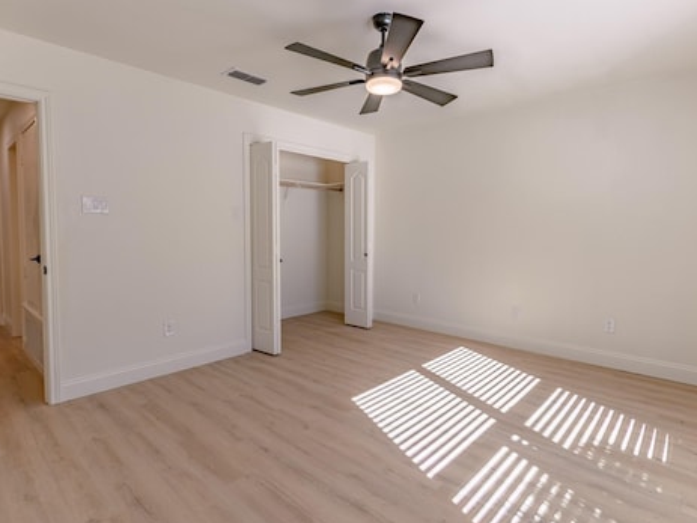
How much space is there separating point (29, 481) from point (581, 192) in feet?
15.0

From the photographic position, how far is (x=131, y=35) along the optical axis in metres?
2.77

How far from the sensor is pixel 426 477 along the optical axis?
2182 mm

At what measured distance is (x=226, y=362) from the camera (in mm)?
3988

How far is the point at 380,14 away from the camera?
7.81 ft

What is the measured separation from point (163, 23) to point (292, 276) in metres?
3.85

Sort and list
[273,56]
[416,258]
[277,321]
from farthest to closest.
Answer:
[416,258] → [277,321] → [273,56]

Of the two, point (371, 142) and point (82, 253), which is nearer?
point (82, 253)

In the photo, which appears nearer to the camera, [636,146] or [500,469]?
[500,469]

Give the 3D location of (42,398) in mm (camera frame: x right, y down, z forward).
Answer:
(-2289, 1023, 3178)

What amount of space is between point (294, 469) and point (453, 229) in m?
3.34

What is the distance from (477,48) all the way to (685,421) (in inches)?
116

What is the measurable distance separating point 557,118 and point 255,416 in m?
3.82

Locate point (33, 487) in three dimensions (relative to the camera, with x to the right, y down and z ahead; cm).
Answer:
(-157, 113, 214)

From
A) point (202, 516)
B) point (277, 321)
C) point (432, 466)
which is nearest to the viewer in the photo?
point (202, 516)

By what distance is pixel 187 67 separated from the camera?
10.8 feet

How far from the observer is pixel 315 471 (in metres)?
2.24

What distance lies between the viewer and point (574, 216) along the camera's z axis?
12.7ft

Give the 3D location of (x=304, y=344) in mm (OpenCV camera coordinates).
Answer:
(-472, 911, 4573)

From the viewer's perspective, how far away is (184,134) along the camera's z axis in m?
3.68

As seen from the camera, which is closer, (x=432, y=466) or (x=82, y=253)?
(x=432, y=466)

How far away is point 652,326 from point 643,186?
1230 millimetres

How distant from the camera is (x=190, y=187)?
12.3 ft
